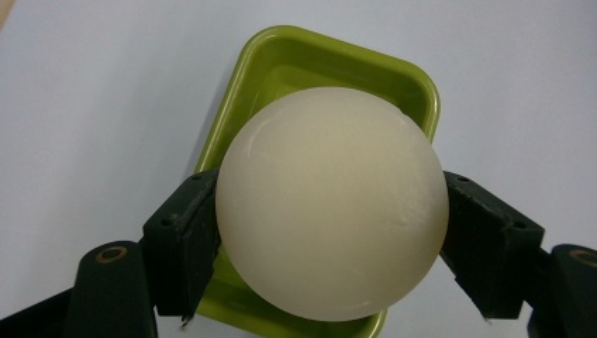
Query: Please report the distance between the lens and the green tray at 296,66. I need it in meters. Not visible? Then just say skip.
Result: 0.15
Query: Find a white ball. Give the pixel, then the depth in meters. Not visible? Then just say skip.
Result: 331,204, 0.08 metres
